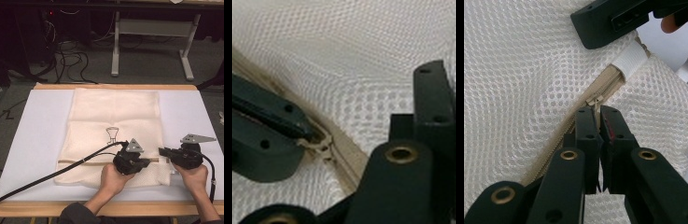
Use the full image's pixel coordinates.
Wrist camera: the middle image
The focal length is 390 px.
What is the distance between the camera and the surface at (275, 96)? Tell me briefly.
It's roughly 124 millimetres from the lens.
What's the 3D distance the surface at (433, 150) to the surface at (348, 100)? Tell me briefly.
I'd say 53 millimetres.
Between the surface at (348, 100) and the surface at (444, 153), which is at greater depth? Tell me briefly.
The surface at (348, 100) is the farther one.
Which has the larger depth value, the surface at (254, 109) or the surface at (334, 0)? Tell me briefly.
The surface at (334, 0) is further away.
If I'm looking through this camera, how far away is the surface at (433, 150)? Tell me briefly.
Somewhere near 78 millimetres.
